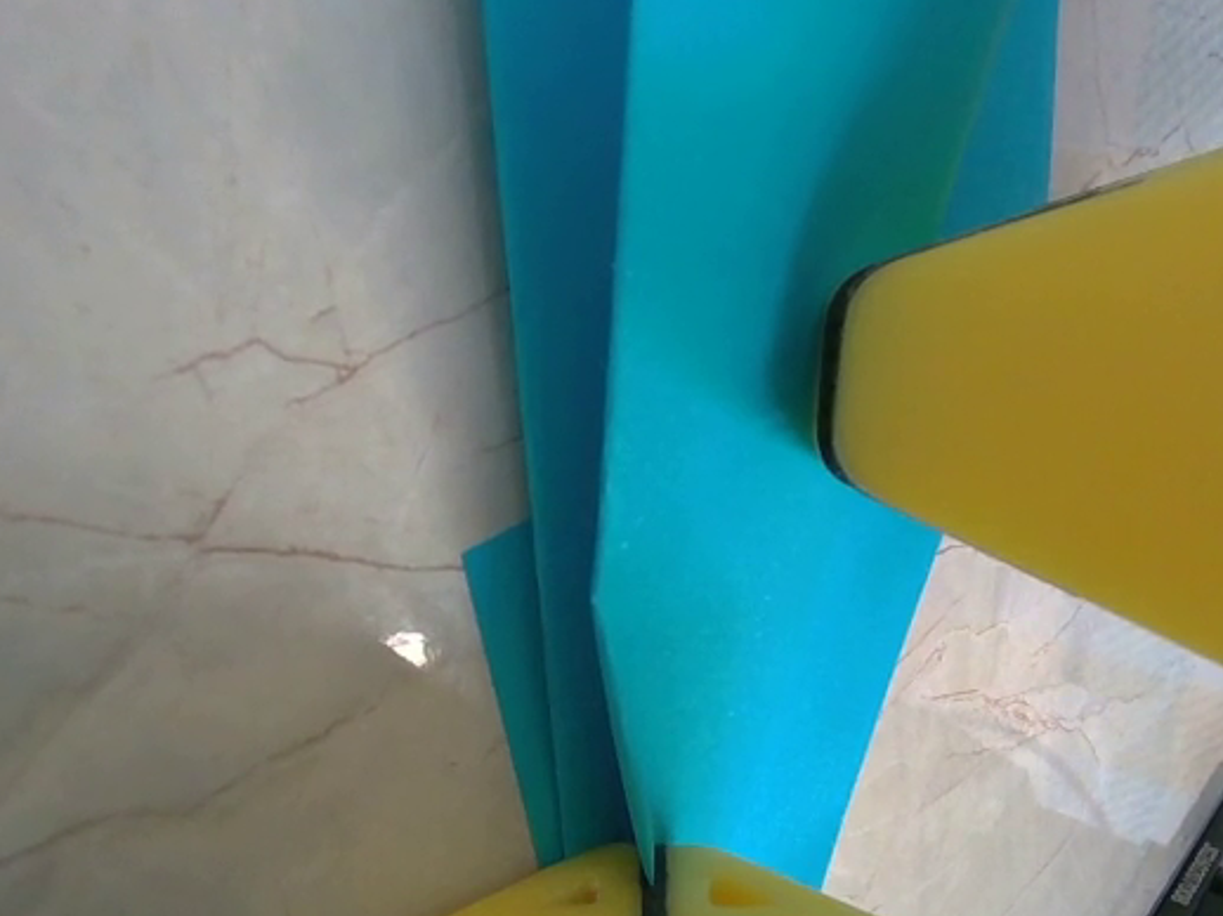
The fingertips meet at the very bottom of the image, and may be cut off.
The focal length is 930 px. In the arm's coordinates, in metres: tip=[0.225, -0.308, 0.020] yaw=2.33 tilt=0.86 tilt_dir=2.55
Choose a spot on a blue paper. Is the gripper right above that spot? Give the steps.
Blue paper: pixel (799, 109)
Spot straight below the gripper: (626, 883)
Error right in the image ≈ 0.016 m
Error up in the image ≈ 0.074 m
Image right, in the arm's axes = (cos(yaw), sin(yaw)) = (cos(2.33), sin(2.33)) = (-0.688, 0.725)
Image up, in the arm's axes = (-sin(yaw), cos(yaw)) = (-0.725, -0.688)
Move = error right * image right + error up * image up = 0.016 * (-0.688, 0.725) + 0.074 * (-0.725, -0.688) = (-0.065, -0.039) m
Goal = tip + move = (0.225, -0.308) + (-0.065, -0.039) = (0.160, -0.347) m
Length of the move = sqrt((-0.065)^2 + (-0.039)^2) = 0.076 m
Lined up (within 0.02 m)? 0.076 >= 0.02, so no
